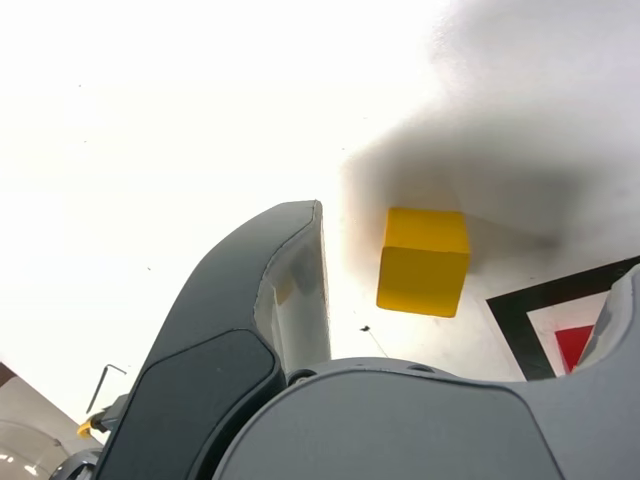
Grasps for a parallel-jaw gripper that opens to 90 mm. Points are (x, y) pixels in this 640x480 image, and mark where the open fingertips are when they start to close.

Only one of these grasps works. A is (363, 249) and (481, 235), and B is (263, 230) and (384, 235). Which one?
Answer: A

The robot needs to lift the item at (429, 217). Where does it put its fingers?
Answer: [[363, 242], [478, 255]]

